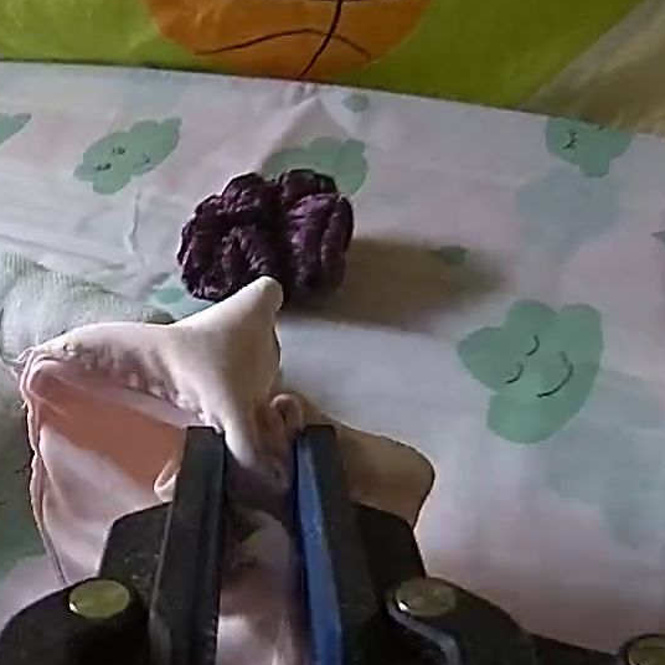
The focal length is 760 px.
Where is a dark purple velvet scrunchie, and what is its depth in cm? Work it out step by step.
Pixel: (287, 230)
Endpoints: (181, 236), (351, 233)
Apparent size = sqrt((351 - 181)^2 + (236 - 233)^2) = 170 px
Real size ≈ 5.8 cm
Distance from the camera = focal length * real size / apparent size = 760 * 5.8 / 170 = 25.9 cm
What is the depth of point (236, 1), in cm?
35.0
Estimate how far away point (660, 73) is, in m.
0.306
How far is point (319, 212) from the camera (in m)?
0.249
